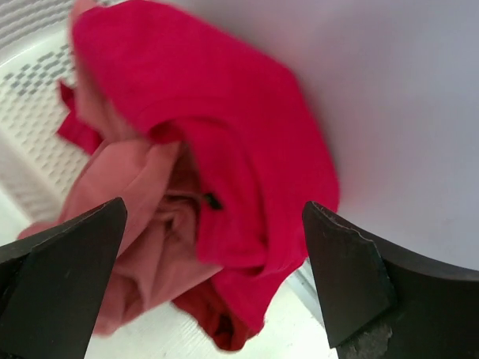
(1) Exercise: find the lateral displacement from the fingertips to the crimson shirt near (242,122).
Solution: Centering the tool tip on the crimson shirt near (242,122) calls for a sideways translation of 0.7 in right.
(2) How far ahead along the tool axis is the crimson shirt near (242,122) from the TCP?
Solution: Moving straight along its axis, the tool tip reaches the level of the crimson shirt near (242,122) after 3.6 in.
